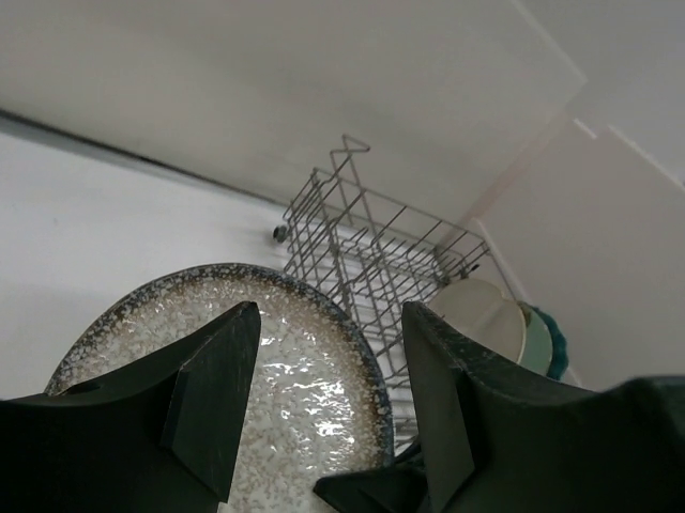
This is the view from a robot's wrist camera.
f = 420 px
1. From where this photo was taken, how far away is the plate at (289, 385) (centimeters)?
38
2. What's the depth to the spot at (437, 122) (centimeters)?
89
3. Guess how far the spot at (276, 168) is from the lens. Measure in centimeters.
85
